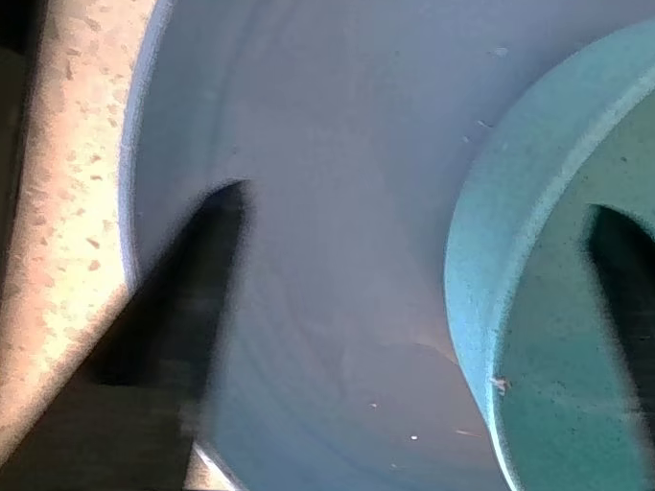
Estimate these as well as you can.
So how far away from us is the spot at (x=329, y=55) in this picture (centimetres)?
around 13.3 centimetres

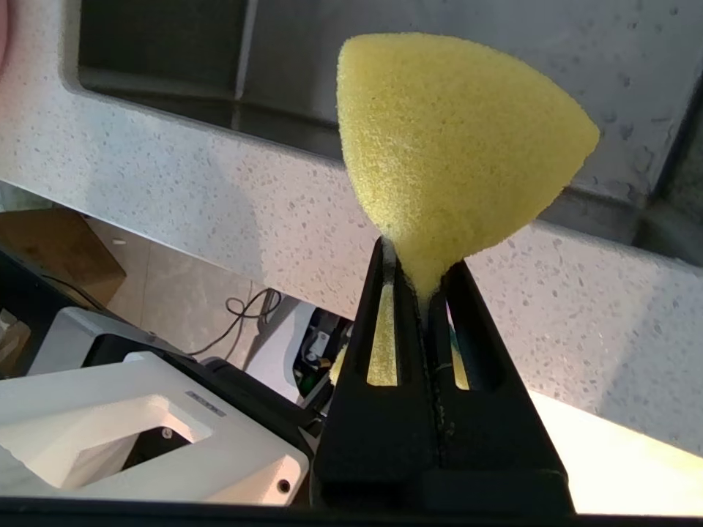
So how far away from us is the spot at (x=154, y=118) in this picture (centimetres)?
around 37.4 centimetres

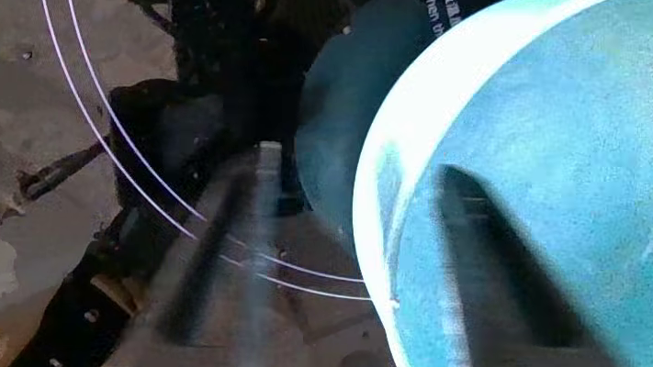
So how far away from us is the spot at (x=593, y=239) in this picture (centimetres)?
around 15.9 centimetres

